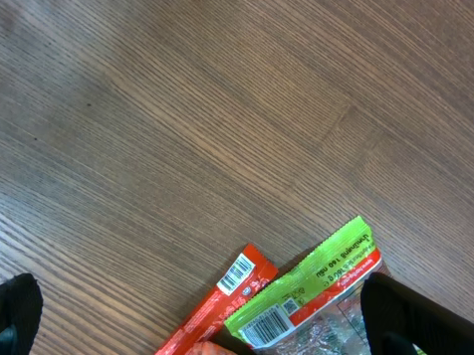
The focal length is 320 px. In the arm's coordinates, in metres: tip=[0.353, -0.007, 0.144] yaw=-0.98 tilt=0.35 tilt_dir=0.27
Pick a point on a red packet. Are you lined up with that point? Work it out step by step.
Red packet: pixel (252, 271)
Spot straight below the gripper: (179, 194)
Error right in the picture ≈ 0.059 m
Error up in the picture ≈ -0.064 m
Picture right, in the arm's axes = (cos(yaw), sin(yaw)) = (cos(-0.98), sin(-0.98)) = (0.557, -0.830)
Picture up, in the arm's axes = (-sin(yaw), cos(yaw)) = (0.830, 0.557)
Move = error right * picture right + error up * picture up = 0.059 * (0.557, -0.830) + (-0.064) * (0.830, 0.557) = (-0.020, -0.085) m
New position = tip + move = (0.353, -0.007) + (-0.020, -0.085) = (0.333, -0.092) m
Distance to move = sqrt((-0.020)^2 + (-0.085)^2) = 0.087 m
Lined up (within 0.02 m)? 0.087 >= 0.02, so no
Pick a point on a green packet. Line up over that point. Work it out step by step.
Green packet: pixel (300, 318)
Spot straight below the gripper: (179, 194)
Error right in the picture ≈ 0.099 m
Error up in the picture ≈ -0.102 m
Picture right, in the arm's axes = (cos(yaw), sin(yaw)) = (cos(-0.98), sin(-0.98)) = (0.557, -0.830)
Picture up, in the arm's axes = (-sin(yaw), cos(yaw)) = (0.830, 0.557)
Move = error right * picture right + error up * picture up = 0.099 * (0.557, -0.830) + (-0.102) * (0.830, 0.557) = (-0.030, -0.139) m
New position = tip + move = (0.353, -0.007) + (-0.030, -0.139) = (0.323, -0.146) m
Distance to move = sqrt((-0.030)^2 + (-0.139)^2) = 0.142 m
Lined up before moving (within 0.02 m)? 0.142 >= 0.02, so no
